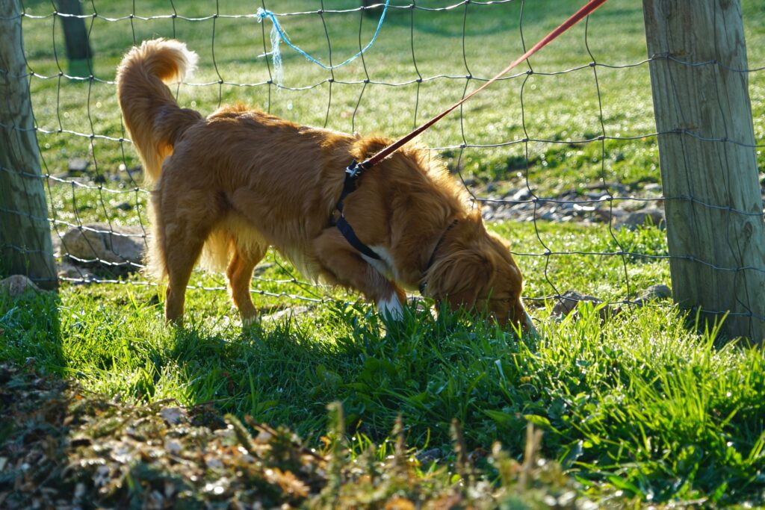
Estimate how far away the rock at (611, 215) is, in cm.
726.2
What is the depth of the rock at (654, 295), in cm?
487.1
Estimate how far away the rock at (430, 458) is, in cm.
313.5
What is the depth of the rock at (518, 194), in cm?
787.1
